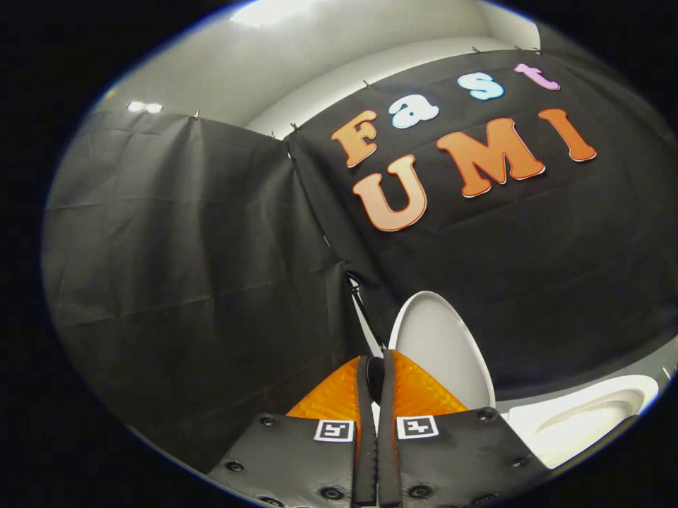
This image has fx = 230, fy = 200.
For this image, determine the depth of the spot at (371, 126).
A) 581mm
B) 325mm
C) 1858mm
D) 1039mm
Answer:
D) 1039mm
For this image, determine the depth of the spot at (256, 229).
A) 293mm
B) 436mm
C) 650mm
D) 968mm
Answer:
D) 968mm
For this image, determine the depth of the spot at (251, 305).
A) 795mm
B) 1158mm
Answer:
A) 795mm
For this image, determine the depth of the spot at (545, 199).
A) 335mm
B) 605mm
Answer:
B) 605mm
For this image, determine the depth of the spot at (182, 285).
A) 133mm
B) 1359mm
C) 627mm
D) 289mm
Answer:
C) 627mm
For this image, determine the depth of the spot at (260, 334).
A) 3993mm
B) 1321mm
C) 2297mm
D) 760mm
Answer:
D) 760mm
